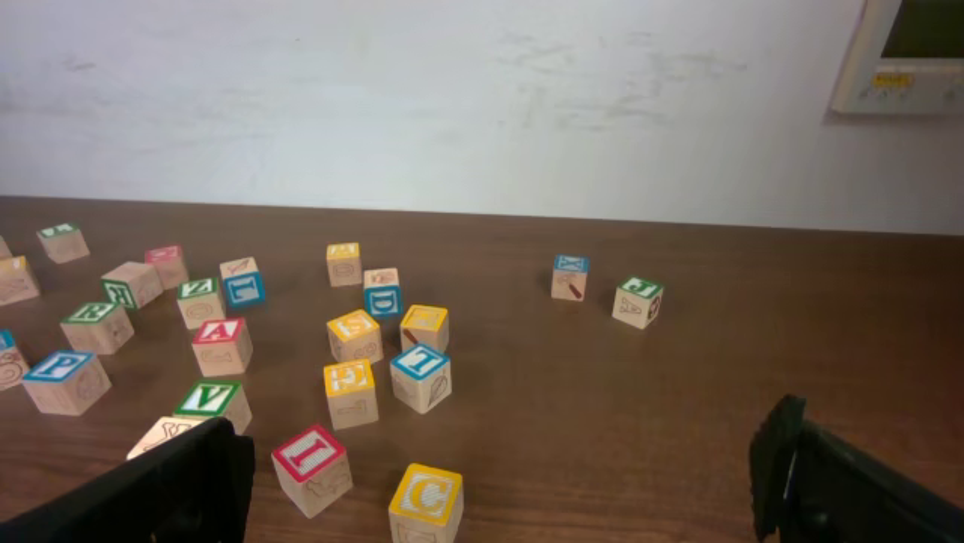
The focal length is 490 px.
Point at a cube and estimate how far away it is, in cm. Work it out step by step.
Location: (312, 469)
Edges: (283, 490), (344, 449)
Size in the image = √((344 - 283)² + (490 - 449)²) = 73 px
Actual size ≈ 4.0 cm
Depth = focal length × actual size / size in the image = 490 × 4.0 / 73 = 26.8 cm
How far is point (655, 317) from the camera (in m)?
0.430
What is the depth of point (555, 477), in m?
0.288
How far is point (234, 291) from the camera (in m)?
0.435
